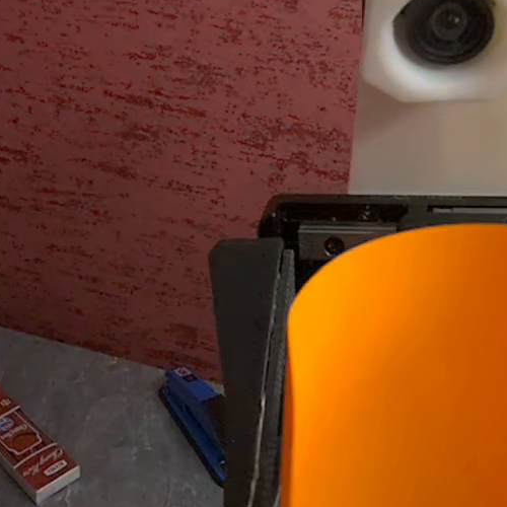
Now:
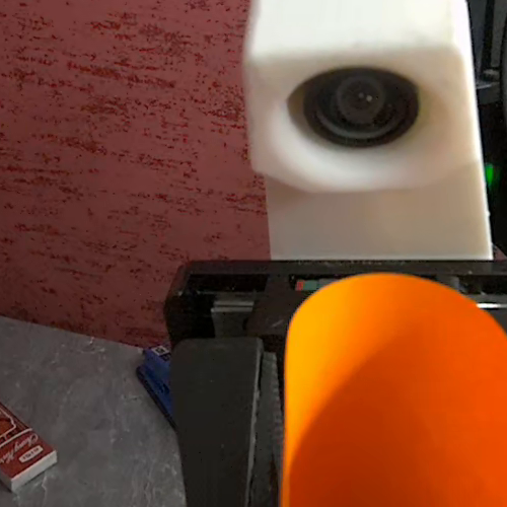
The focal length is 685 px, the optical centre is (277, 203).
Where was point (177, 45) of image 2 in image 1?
[210, 76]
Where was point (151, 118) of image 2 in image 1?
[181, 145]
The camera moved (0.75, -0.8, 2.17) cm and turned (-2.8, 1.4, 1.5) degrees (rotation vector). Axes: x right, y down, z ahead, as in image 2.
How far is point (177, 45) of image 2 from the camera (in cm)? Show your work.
In image 1: (210, 76)
Lens distortion: small, but non-square pixels can throw off triangulation
Depth ≈ 69.1 cm
